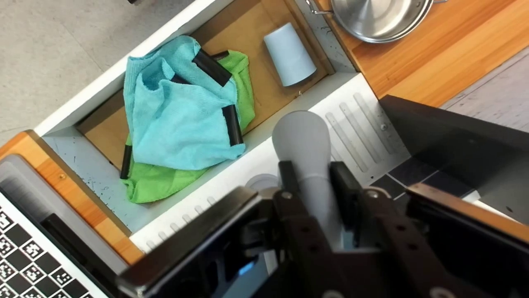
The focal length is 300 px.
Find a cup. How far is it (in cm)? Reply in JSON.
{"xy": [290, 54], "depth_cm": 36.3}
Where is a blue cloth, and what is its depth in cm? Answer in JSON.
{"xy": [182, 124], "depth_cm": 36.8}
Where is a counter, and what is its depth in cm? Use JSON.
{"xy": [463, 62], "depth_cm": 31.6}
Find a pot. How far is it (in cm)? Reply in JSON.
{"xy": [378, 22], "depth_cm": 29.2}
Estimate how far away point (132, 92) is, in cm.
35.6
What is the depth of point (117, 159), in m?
0.427
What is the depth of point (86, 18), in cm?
84.1
